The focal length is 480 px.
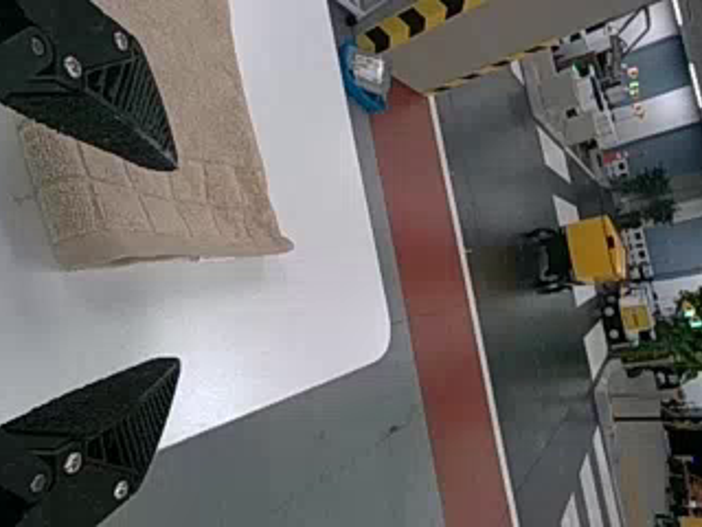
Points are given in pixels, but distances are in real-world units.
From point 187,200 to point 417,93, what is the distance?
289.7cm

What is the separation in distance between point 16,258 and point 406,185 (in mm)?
2427

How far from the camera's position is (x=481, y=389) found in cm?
289.9

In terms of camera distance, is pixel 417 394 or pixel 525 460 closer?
pixel 417 394

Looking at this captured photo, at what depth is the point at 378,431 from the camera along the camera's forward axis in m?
1.90

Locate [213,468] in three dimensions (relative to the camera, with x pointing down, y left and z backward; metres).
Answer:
(0.533, 0.356, -1.238)

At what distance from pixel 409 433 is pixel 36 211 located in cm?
204.9

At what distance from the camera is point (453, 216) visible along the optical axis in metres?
3.07

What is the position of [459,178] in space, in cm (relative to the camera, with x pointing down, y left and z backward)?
(-59.3, -76.2, -333.0)

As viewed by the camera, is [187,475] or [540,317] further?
[540,317]

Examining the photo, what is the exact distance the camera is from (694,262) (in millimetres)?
13150

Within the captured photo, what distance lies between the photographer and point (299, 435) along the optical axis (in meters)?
1.52

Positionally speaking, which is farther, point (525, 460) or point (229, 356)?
point (525, 460)

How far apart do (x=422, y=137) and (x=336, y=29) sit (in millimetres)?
905

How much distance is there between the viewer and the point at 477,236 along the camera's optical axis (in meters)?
3.40

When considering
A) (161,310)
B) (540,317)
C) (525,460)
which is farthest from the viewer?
(540,317)

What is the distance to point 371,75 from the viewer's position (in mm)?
2144

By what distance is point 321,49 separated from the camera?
48.3 cm

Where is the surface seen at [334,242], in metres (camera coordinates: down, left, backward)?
(-0.019, 0.015, -0.437)

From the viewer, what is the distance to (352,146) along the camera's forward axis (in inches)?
19.45

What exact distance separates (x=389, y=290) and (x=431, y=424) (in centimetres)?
68.4

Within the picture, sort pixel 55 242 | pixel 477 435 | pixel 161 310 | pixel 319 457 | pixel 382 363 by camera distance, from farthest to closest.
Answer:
pixel 477 435
pixel 382 363
pixel 319 457
pixel 161 310
pixel 55 242

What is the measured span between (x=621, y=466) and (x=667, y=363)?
2.15 metres
